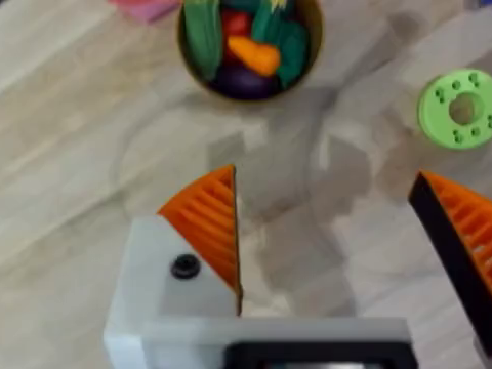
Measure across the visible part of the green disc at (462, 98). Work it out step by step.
Real size ≈ 8.8 cm
Endpoints: (462, 70), (462, 149)
Size in the image = 149 − 70 = 79 px
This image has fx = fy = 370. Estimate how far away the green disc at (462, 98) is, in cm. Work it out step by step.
Depth = focal length × real size / size in the image = 370 × 8.8 / 79 = 41.2 cm
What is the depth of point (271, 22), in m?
0.387
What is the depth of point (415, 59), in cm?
45.3
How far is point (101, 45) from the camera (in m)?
0.482
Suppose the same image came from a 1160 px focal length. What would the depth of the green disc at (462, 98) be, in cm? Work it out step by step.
Depth = focal length × real size / size in the image = 1160 × 8.8 / 79 = 129.2 cm
